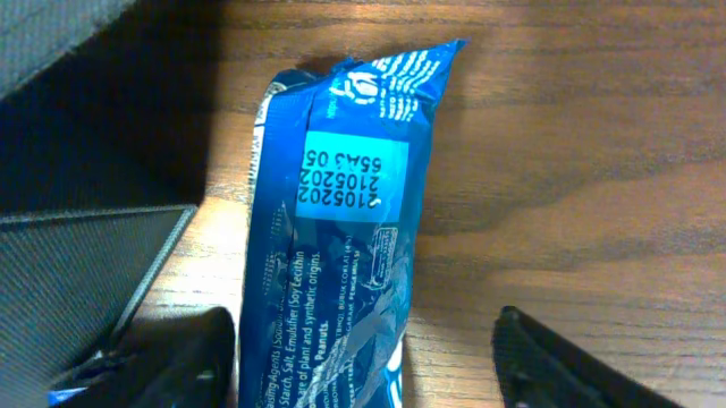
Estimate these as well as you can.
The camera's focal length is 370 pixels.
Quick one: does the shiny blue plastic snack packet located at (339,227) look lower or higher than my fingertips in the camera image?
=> Higher.
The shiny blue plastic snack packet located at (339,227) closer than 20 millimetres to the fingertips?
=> No.
